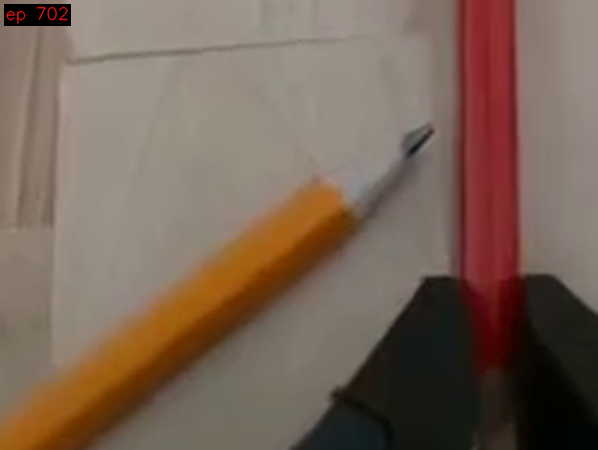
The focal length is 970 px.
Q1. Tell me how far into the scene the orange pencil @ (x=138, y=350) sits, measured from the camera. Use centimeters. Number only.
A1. 9.9

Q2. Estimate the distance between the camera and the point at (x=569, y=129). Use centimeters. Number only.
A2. 10.3

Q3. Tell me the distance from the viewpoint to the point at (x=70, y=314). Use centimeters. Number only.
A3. 10.5

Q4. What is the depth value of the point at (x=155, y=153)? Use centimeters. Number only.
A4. 10.7

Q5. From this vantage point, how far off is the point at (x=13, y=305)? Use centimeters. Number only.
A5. 10.6

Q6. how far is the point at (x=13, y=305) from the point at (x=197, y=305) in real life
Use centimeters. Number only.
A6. 2.1

